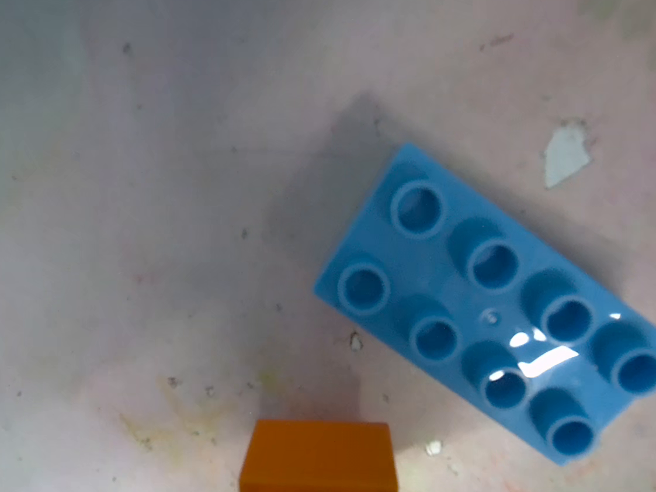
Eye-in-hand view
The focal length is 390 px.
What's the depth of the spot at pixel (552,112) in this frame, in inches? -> About 3.3 inches
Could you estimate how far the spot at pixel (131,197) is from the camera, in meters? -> About 0.096 meters
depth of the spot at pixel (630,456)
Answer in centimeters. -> About 9.8 centimeters
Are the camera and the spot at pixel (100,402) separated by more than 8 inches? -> No
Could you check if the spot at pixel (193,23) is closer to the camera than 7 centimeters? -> No
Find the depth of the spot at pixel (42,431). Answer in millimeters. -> About 113 millimeters
